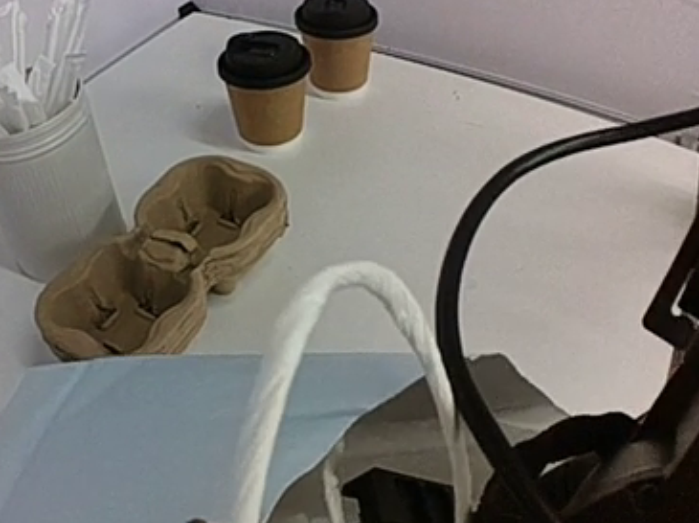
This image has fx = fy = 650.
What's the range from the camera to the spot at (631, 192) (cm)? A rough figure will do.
60

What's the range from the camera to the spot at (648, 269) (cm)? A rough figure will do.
53

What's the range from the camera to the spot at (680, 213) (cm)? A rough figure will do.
59

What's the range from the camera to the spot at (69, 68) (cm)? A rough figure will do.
39

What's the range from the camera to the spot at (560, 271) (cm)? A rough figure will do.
53

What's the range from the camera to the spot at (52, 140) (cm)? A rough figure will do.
42

